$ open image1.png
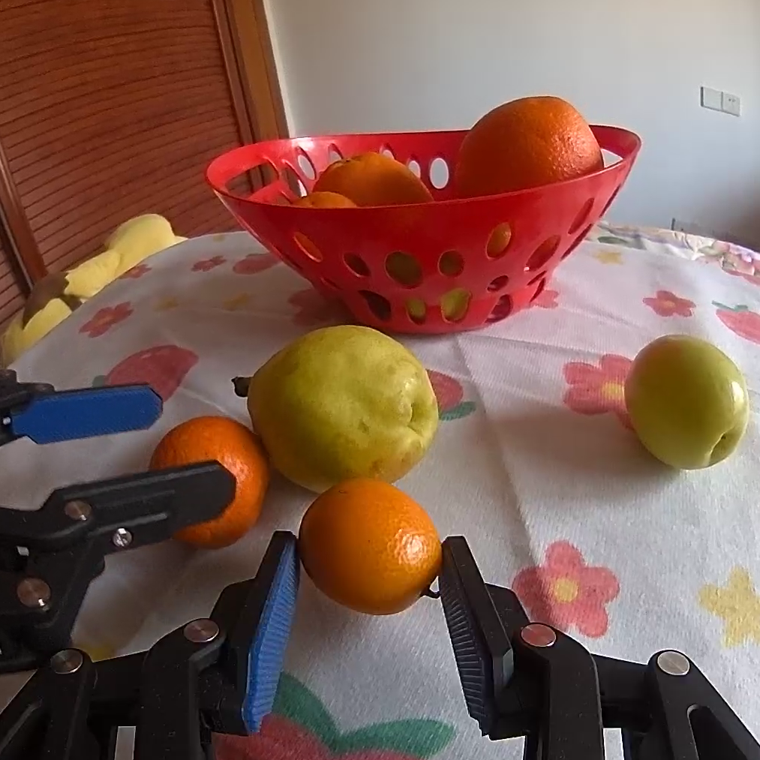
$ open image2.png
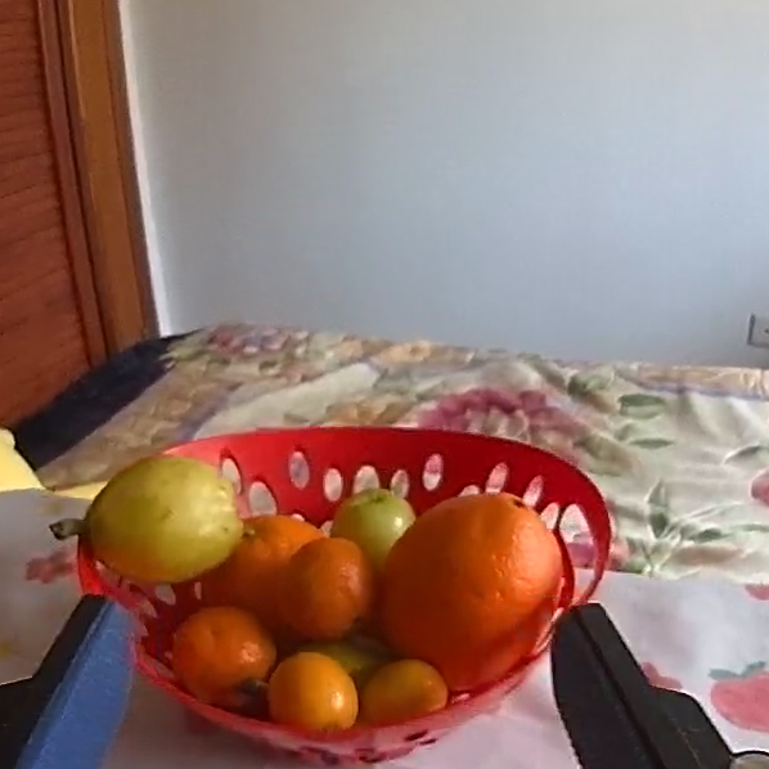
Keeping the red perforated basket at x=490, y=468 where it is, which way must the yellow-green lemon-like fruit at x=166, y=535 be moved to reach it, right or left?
Right
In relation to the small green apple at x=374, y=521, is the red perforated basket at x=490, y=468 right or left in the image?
Right
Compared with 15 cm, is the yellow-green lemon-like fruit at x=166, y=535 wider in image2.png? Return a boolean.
False
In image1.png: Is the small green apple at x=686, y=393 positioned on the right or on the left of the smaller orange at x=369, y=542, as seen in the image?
Right
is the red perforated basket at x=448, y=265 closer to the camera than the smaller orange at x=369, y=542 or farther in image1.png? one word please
Farther
